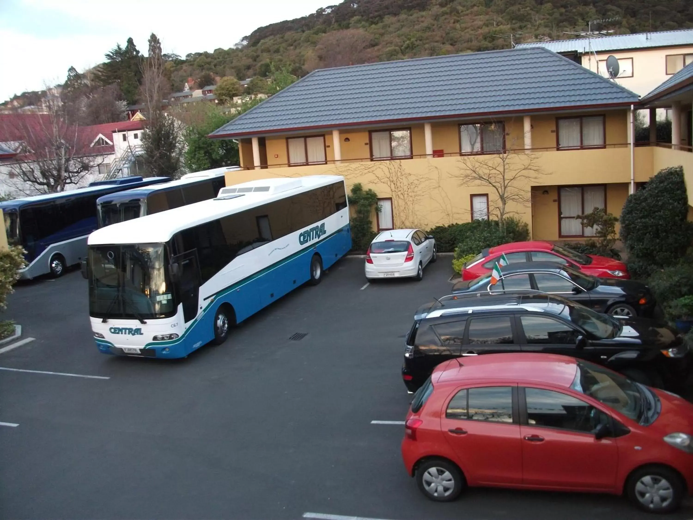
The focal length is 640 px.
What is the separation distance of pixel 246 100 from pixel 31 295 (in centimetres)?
2998

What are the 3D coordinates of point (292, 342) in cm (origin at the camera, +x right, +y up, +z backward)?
(-130, -199, -1540)

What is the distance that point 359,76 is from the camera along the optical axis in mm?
29484

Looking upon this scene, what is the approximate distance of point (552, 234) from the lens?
2570cm

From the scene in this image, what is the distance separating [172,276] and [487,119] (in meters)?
16.1

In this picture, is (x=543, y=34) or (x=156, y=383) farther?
(x=543, y=34)

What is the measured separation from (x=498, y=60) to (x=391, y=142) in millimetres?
5979

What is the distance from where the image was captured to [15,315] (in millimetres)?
19844

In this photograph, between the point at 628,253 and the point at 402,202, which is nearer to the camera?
the point at 628,253

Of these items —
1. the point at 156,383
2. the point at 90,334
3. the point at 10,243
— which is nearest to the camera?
the point at 156,383

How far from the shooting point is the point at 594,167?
2392cm

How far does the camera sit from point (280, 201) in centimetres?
1916

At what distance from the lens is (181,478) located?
351 inches

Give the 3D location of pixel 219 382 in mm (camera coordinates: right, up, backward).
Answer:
(-2586, -2492, -13109)

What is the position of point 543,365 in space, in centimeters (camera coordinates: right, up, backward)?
(240, -129, -782)

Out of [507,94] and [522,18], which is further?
[522,18]

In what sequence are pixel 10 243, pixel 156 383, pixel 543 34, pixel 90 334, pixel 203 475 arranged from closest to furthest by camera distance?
pixel 203 475 → pixel 156 383 → pixel 90 334 → pixel 10 243 → pixel 543 34

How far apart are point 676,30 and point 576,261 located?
144ft

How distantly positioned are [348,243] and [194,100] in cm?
4693

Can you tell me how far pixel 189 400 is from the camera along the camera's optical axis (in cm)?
1220

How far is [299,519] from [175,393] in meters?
5.92

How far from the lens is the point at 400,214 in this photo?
2592 cm

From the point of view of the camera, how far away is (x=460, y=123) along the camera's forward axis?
26.3 metres
